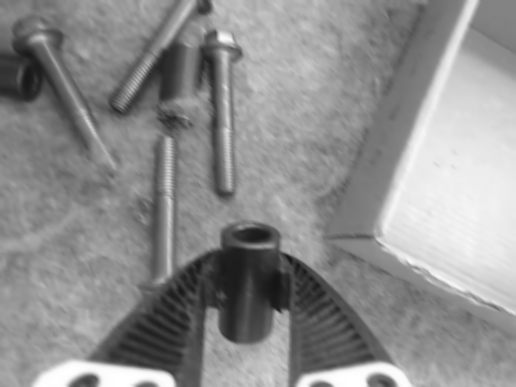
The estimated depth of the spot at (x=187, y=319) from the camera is 90 mm.
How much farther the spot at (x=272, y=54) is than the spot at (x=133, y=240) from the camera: 27 mm.
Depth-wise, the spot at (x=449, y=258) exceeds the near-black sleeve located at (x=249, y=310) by 74 mm.
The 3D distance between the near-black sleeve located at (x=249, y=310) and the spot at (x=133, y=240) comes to 73 mm.
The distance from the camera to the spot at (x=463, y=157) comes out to 196 mm.
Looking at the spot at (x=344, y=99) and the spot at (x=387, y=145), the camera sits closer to the spot at (x=387, y=145).
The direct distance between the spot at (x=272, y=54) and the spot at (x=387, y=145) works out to 78 mm.
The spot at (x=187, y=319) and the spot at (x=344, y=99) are 142 mm apart.
